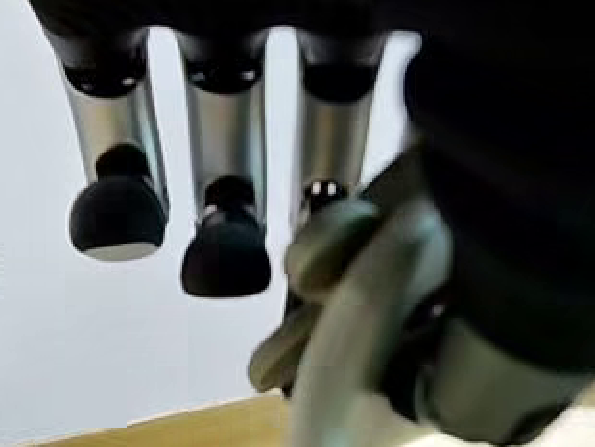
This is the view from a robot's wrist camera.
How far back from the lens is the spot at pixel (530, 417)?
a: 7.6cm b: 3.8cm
a
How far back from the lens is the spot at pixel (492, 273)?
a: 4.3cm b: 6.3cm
b
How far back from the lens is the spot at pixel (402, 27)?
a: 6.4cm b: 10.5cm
a
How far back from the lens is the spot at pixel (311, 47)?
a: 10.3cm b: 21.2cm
a
